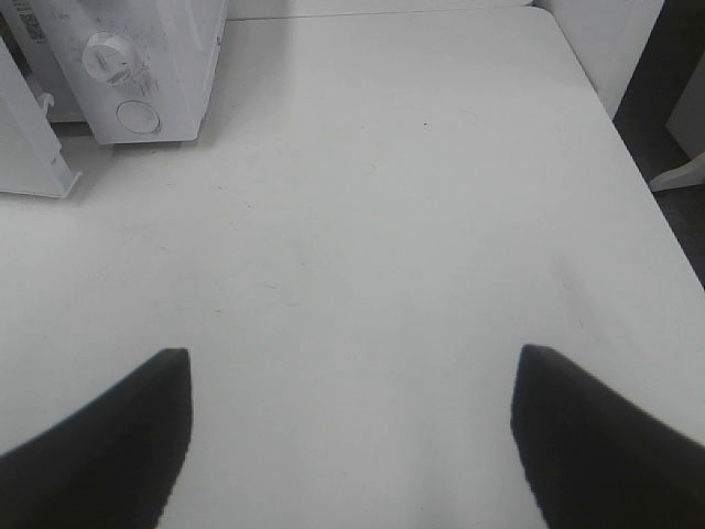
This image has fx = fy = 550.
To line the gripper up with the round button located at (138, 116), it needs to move 18.1cm to the left.
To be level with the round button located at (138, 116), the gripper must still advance 39.9cm.
